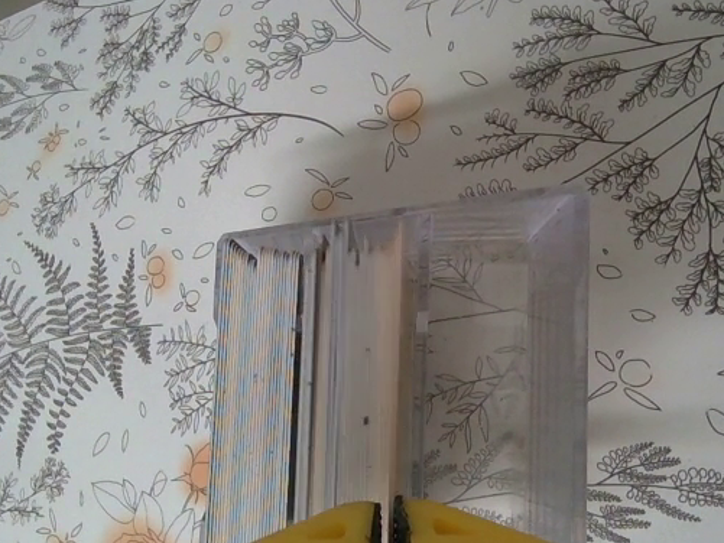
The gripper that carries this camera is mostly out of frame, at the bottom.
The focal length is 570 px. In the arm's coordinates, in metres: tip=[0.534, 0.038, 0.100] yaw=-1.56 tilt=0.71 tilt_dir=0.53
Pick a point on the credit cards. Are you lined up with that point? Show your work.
Credit cards: at (260, 384)
Going straight down, the gripper lands at: (494, 471)
Gap right in the picture ≈ -0.051 m
Gap up in the picture ≈ 0.026 m
Picture right, in the arm's axes = (cos(yaw), sin(yaw)) = (cos(-1.56), sin(-1.56)) = (0.011, -1.000)
Picture up, in the arm's axes = (-sin(yaw), cos(yaw)) = (1.000, 0.011)
Move = gap right × picture right + gap up × picture up = -0.051 × (0.011, -1.000) + 0.026 × (1.000, 0.011) = (0.025, 0.051) m
Goal = tip + move = (0.534, 0.038) + (0.025, 0.051) = (0.559, 0.089) m
Distance to move = √(0.025² + 0.051²) = 0.057 m
Lined up (within 0.02 m)? 0.057 ≥ 0.02, so no
